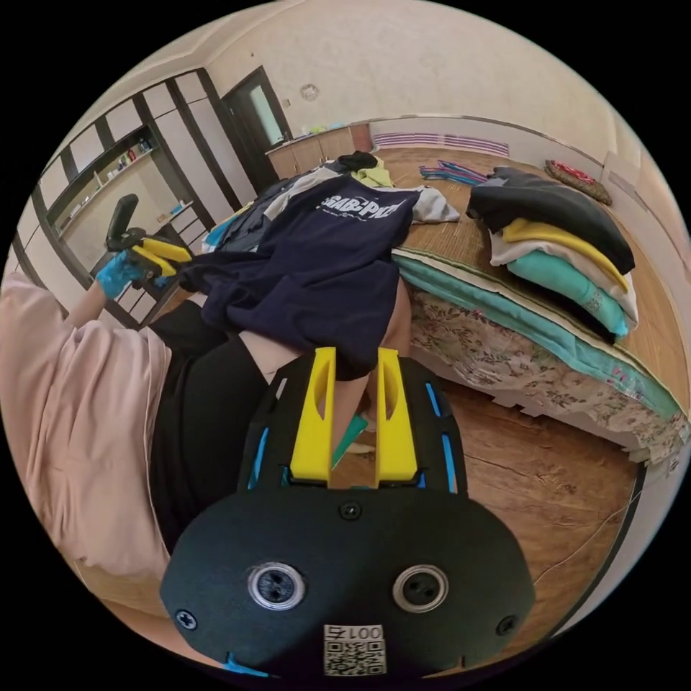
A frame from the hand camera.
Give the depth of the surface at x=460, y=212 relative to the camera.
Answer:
39.0 centimetres
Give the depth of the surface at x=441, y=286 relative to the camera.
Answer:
30.7 centimetres
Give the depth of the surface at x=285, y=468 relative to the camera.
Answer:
5.9 centimetres
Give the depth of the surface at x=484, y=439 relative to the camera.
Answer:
58.2 centimetres
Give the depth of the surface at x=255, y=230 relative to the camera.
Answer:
55.6 centimetres
